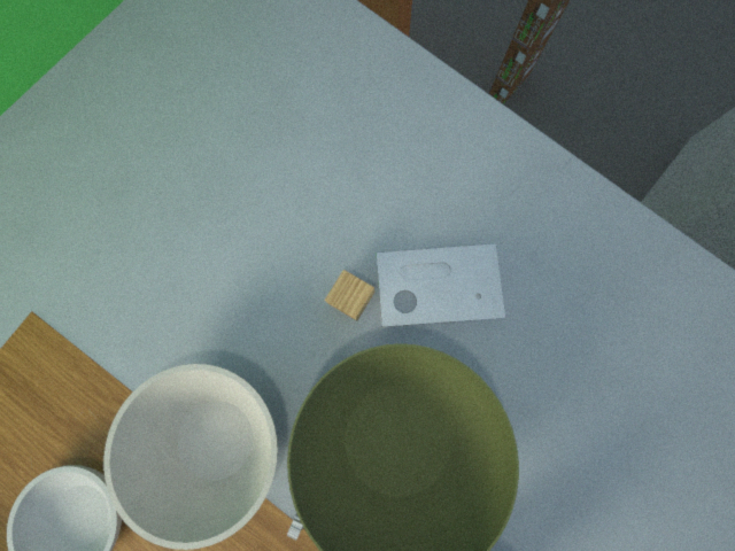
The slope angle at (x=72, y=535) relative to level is 0 deg.
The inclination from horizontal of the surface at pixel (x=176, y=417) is 53 deg.
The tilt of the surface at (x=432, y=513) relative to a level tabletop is 52 deg.
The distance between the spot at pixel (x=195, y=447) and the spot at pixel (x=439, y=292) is 27.9 centimetres.
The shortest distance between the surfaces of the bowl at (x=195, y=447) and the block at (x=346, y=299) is 9.9 centimetres.
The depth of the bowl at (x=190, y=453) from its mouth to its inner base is 5.4 centimetres.
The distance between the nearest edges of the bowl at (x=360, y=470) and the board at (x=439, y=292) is 4.0 centimetres.
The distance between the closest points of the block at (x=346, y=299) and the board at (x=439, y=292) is 0.4 centimetres.
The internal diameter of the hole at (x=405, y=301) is 2.4 centimetres.
